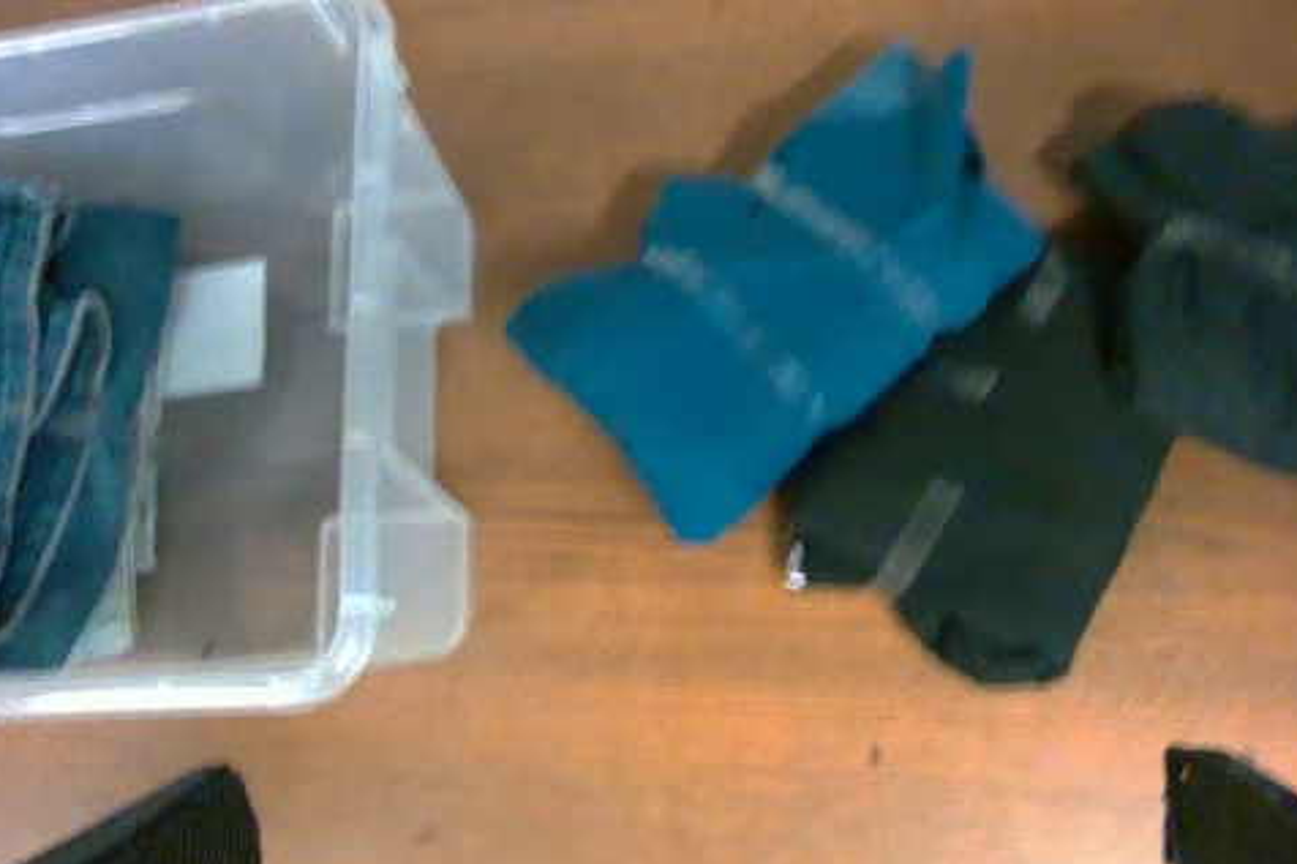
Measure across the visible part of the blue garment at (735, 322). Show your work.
True span ≈ 19.5 cm
Opposite edges: (608, 431), (966, 128)
Apparent span = sqrt((966 - 608)^2 + (431 - 128)^2) = 469 px
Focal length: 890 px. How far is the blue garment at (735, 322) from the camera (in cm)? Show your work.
Distance from the camera = focal length * true span / apparent span = 890 * 19.5 / 469 = 37.0 cm
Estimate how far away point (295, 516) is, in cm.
44.7
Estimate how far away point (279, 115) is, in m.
0.400
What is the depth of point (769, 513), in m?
0.412
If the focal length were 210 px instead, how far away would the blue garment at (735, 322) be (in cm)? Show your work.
Distance from the camera = focal length * true span / apparent span = 210 * 19.5 / 469 = 8.7 cm
